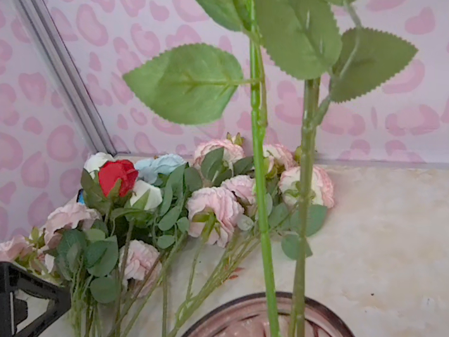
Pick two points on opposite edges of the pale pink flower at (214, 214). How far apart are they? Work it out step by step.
Physical size: about 7.1 cm
Edges: (187, 202), (236, 225)
Apparent size = sqrt((236 - 187)^2 + (225 - 202)^2) = 54 px
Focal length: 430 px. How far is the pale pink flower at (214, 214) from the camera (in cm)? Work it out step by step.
Depth = focal length * physical size / apparent size = 430 * 7.1 / 54 = 56.5 cm
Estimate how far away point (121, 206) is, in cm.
59.7
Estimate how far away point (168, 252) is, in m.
0.568
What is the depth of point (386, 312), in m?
0.435
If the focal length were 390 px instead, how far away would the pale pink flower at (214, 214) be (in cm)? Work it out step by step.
Depth = focal length * physical size / apparent size = 390 * 7.1 / 54 = 51.3 cm
